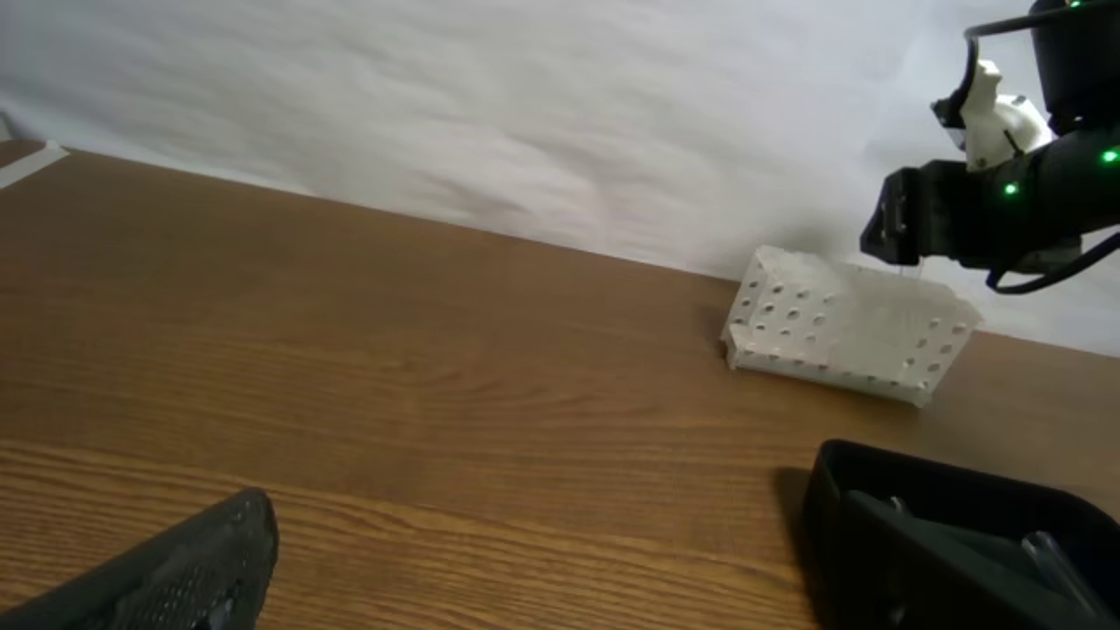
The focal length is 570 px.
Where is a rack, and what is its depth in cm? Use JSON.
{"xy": [844, 324], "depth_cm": 46.0}
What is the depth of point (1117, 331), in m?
0.655
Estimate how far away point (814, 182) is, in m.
0.591
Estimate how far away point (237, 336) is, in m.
0.396
